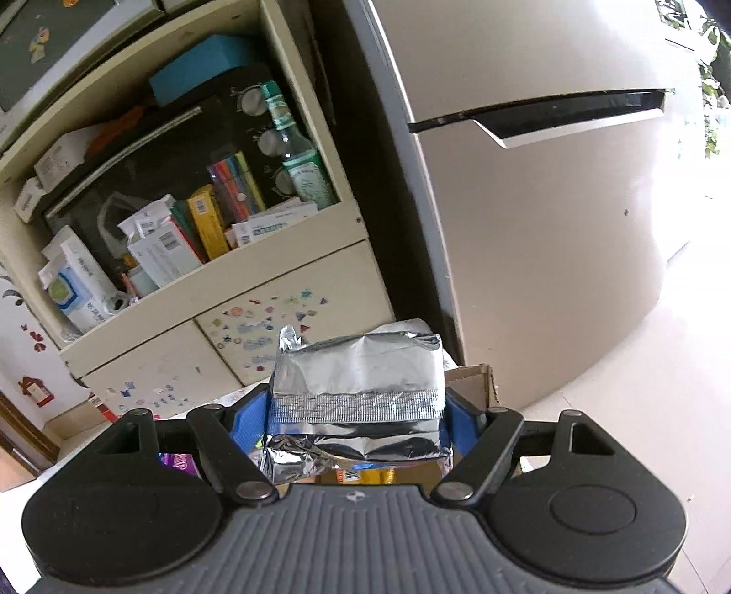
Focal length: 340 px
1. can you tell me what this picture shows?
a black gripper with blue finger pads holds a silver foil packet in a room with a big pale fridge on the right and a cluttered cream shelf unit with boxes and a green bottle on the left.
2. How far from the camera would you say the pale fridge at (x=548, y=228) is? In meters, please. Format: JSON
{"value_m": 0.389}
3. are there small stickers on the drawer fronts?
yes, both cream drawer fronts have little colourful stickers on them.
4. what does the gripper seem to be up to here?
it looks like it's picking up or moving a shiny silver packet held between its fingers.
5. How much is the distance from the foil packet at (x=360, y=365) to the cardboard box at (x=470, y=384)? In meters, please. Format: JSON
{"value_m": 0.205}
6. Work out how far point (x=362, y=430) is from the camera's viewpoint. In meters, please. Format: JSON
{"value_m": 0.114}
